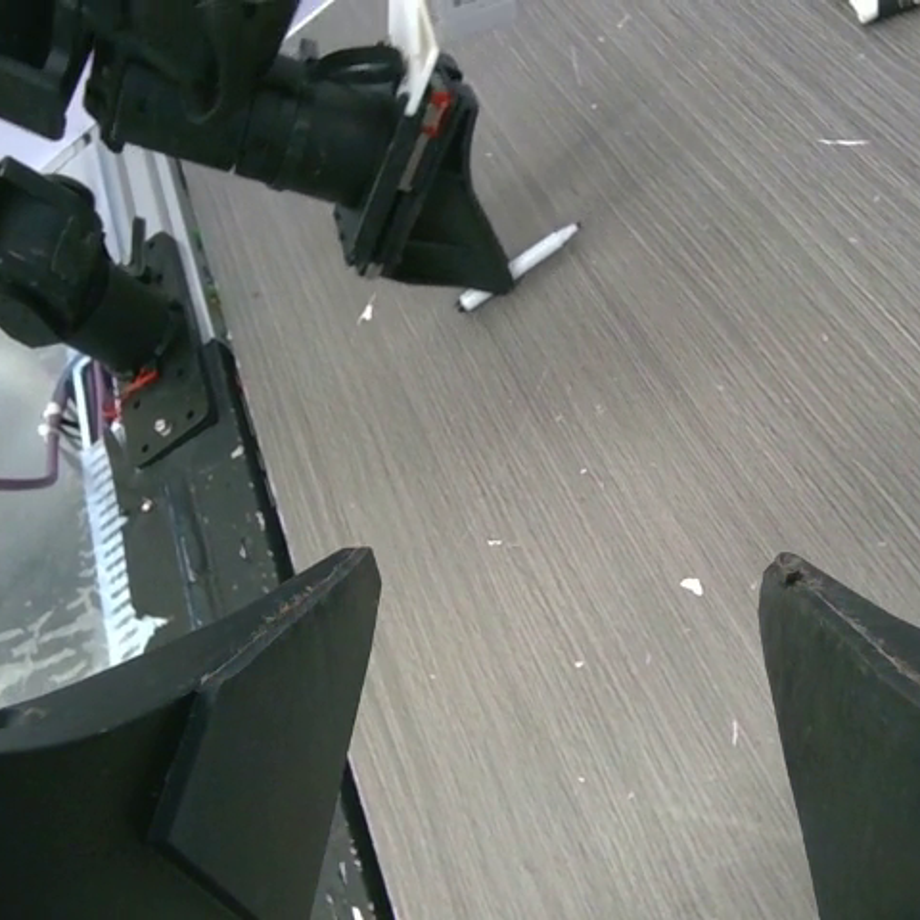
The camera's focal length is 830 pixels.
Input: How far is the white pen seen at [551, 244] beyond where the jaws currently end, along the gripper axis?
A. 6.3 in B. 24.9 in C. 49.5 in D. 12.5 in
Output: D. 12.5 in
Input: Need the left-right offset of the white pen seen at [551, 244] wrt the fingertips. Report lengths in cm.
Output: left by 1.1 cm
